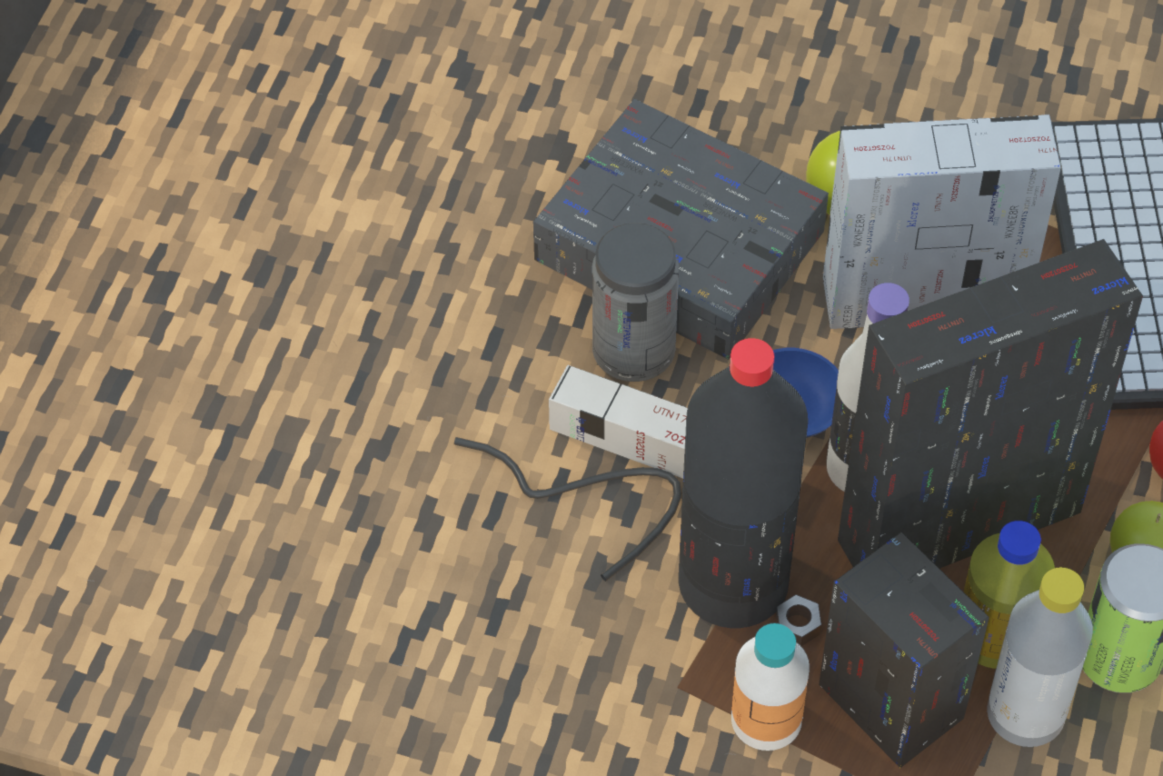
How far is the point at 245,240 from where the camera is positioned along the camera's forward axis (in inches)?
90.87

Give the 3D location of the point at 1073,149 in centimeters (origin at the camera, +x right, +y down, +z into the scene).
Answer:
(43.2, -20.9, 233.6)

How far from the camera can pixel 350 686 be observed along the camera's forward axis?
2.063 m

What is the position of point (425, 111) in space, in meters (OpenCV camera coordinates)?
(-0.140, -0.249, 2.389)

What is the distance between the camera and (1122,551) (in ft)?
6.518

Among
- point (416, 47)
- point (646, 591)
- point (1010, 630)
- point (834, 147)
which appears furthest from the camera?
point (416, 47)

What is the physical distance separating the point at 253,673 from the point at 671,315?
444 millimetres

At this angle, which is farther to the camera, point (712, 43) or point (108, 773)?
point (712, 43)

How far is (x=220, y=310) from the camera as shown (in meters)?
2.266

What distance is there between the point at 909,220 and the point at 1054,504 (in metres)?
0.254

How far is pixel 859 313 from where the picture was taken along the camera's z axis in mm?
2232

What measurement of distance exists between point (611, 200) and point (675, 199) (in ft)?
0.177

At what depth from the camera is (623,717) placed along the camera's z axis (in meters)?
2.047

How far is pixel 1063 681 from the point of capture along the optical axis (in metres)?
1.944

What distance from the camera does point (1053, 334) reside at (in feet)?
6.199

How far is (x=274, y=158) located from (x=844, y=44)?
1.735ft
